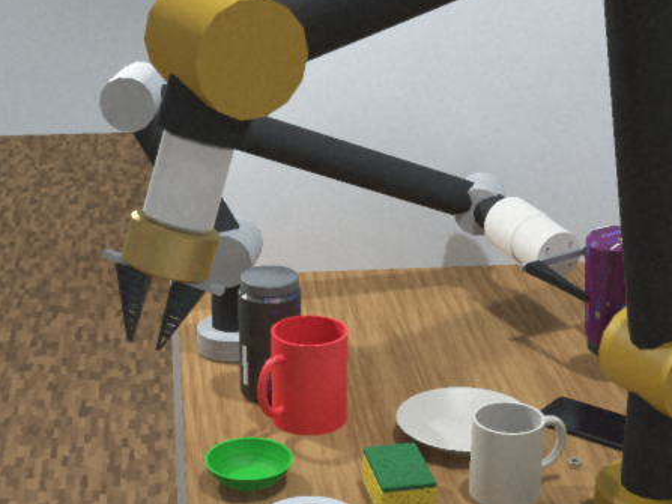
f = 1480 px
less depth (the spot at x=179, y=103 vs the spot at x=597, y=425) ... the spot at x=179, y=103
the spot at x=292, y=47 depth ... 1.08 m
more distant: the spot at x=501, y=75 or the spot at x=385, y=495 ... the spot at x=501, y=75
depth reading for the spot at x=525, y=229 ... 1.89 m
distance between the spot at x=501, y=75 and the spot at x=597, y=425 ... 0.59 m
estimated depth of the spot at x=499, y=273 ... 2.13 m
